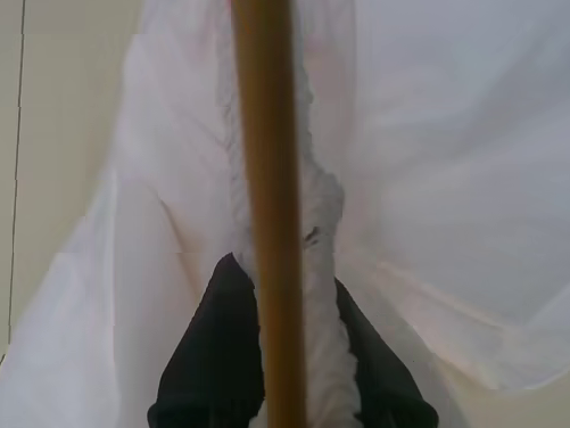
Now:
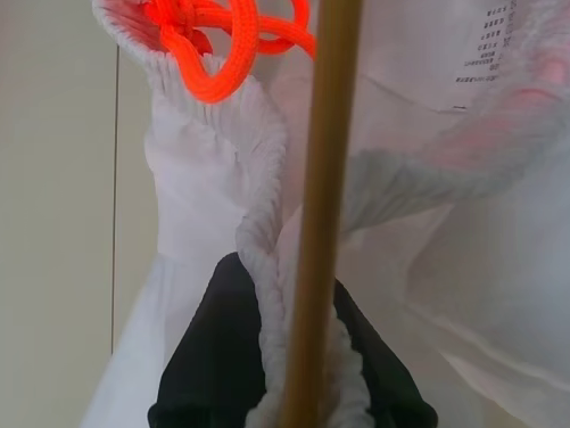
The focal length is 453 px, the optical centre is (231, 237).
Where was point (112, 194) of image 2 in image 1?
[20, 66]
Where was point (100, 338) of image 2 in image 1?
[6, 193]
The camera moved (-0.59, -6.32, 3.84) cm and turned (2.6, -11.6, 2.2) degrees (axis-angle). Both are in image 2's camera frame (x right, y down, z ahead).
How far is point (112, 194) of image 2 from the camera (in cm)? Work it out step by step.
Same point in image 1: (20, 66)
Lens distortion: small
Without the rotation = (20, 66) rotated by (-2.6, 11.6, -2.2) degrees = (120, 106)
Shift in y = 106 − 194 = -88 px
Pixels from centre = 106 − 237 = -131 px
Depth = (focal length × move down − pixels from centre × move ahead) / shift = (453 × (-6.32) − (-131) × 3.84) / (-88) = (-2862.96 − (-503.04)) / (-88) = -2359.92 / (-88) = 26.8 cm
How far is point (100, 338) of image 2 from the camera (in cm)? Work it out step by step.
Same point in image 1: (6, 193)
Lens distortion: small
Without the rotation = (6, 193) rotated by (-2.6, 11.6, -2.2) degrees = (111, 223)
Shift in y = 223 − 338 = -115 px
Pixels from centre = 223 − 237 = -14 px
Depth = (focal length × move down − pixels from centre × move ahead) / shift = (453 × (-6.32) − (-14) × 3.84) / (-115) = (-2862.96 − (-53.76)) / (-115) = -2809.2 / (-115) = 24.4 cm
